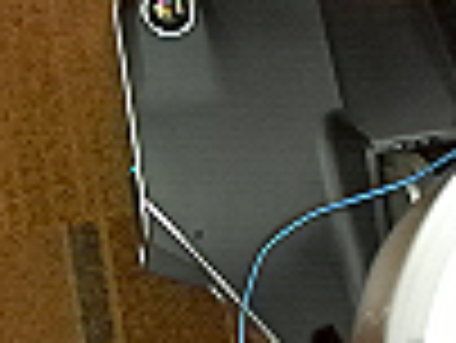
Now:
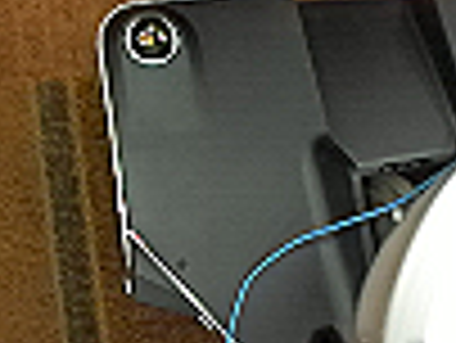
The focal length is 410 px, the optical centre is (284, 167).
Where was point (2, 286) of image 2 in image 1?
out of view
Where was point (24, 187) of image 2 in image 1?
[60, 335]
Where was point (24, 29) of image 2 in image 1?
[55, 172]
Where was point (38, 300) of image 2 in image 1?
out of view
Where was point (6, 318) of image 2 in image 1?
out of view
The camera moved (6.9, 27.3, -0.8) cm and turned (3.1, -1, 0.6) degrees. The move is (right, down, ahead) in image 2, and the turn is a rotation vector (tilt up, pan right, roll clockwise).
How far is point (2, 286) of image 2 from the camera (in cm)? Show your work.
Same point in image 1: out of view, so can't triangulate
Depth ≈ 62.6 cm
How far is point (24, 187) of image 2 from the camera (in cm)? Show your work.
Same point in image 1: (60, 335)
Lens distortion: small
Without the rotation = (60, 335) rotated by (-3.1, 1, -0.6) degrees = (66, 362)
Disparity in y = 362 − 187 = 175 px
Pixels from centre = 362 − 167 = 195 px
Depth = (focal length × move down − pixels from centre × move ahead) ÷ disparity = (410 × 27.3 − 195 × (-0.8)) ÷ 175 = (11193 − (-156)) ÷ 175 = 11349 ÷ 175 = 64.9 cm
